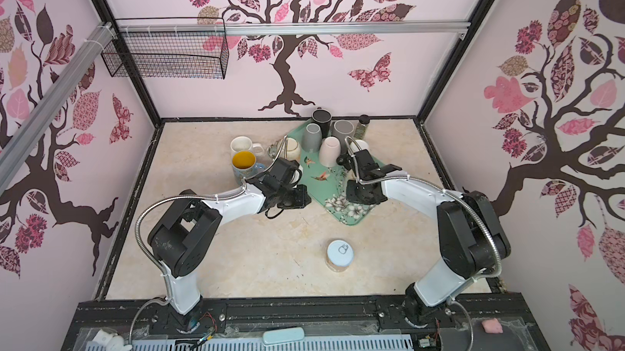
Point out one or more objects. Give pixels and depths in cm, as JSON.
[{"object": "black base rail", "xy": [389, 315], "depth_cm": 75.1}, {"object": "spice jar black lid", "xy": [360, 132], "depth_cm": 112.6}, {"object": "black mug", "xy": [321, 116], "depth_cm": 111.1}, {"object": "black wire basket", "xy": [152, 42], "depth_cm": 95.0}]
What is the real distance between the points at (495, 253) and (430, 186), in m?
0.168
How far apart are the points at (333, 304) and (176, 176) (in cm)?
68.1
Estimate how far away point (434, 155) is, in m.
1.175
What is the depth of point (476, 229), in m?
0.509
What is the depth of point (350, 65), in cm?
109.1
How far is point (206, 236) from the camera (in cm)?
48.8
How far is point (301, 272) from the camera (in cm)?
83.5
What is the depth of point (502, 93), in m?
0.838
